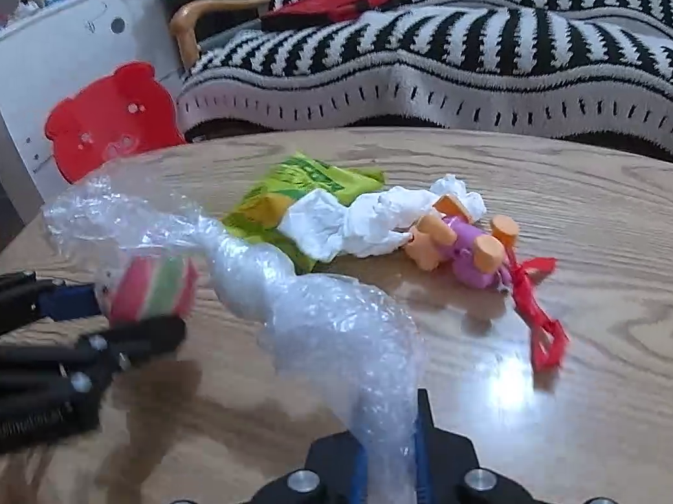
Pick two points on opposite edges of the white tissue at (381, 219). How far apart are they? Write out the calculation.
Actual size ≈ 3.3 cm
Edge pixels: (379, 192), (385, 253)
Size in the image = √((385 - 379)² + (253 - 192)²) = 61 px
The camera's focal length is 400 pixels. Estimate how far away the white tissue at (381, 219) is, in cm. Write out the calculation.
Depth = focal length × actual size / size in the image = 400 × 3.3 / 61 = 21.6 cm
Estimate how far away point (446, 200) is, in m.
0.19
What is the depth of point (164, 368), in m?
0.20
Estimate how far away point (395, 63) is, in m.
0.62
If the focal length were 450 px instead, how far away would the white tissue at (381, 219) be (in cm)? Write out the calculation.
Depth = focal length × actual size / size in the image = 450 × 3.3 / 61 = 24.3 cm
